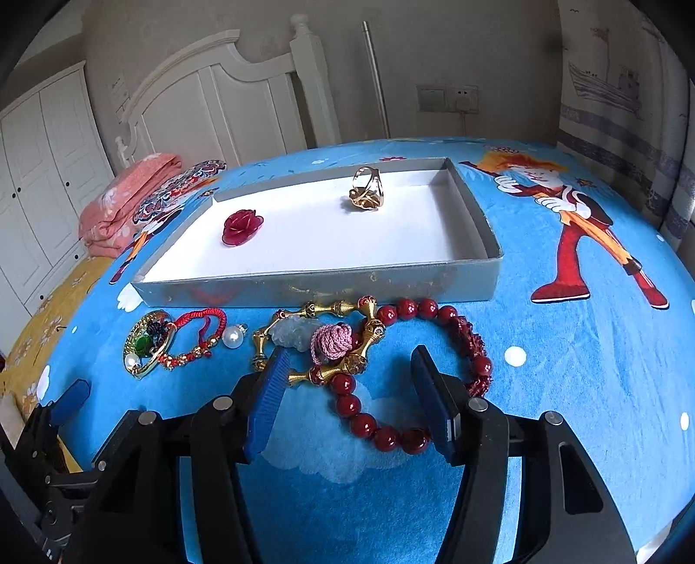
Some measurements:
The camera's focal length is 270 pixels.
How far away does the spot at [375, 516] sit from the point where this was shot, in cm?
7.7 cm
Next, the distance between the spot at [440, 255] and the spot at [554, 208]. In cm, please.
15.7 cm
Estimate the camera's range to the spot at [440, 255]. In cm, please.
17.9 cm
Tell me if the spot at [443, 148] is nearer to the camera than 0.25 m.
nope
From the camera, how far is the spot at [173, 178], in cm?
76.4 cm
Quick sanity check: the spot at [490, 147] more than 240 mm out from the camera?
yep
